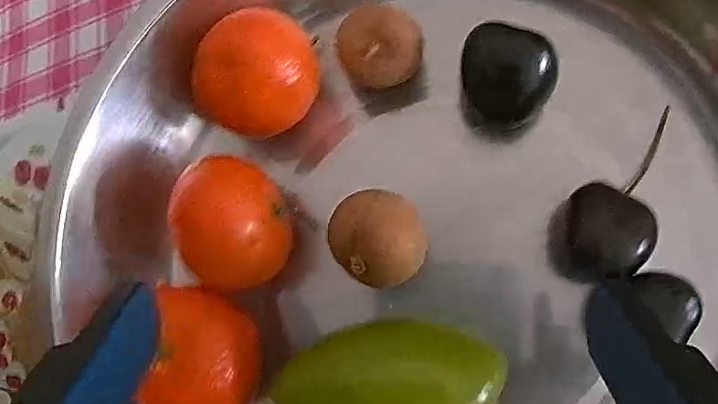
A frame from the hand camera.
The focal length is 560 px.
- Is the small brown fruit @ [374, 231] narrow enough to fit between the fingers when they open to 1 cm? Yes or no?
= no
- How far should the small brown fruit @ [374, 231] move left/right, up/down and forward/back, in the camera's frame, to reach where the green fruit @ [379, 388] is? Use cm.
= 0.1 to the right, 3.4 down and 1.9 back
